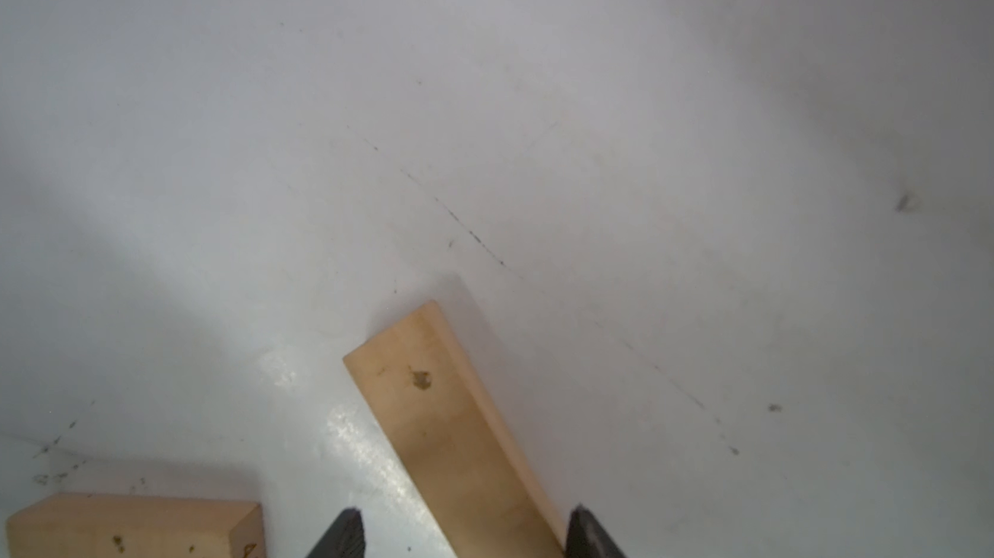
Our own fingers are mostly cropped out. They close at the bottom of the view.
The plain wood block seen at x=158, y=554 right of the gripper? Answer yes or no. No.
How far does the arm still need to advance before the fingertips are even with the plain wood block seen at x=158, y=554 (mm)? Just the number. 11
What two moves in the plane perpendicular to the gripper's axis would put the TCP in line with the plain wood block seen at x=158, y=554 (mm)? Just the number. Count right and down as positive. (-86, 23)
